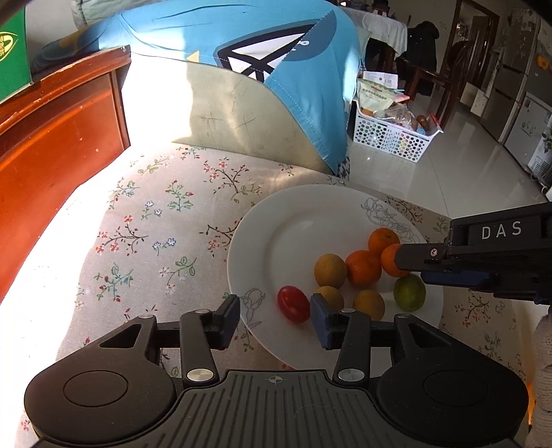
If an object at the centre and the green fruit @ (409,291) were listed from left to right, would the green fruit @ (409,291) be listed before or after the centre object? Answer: after
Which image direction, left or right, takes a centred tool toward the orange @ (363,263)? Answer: right
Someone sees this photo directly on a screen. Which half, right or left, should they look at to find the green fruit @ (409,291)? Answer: right
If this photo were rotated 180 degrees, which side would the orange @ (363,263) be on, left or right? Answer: left
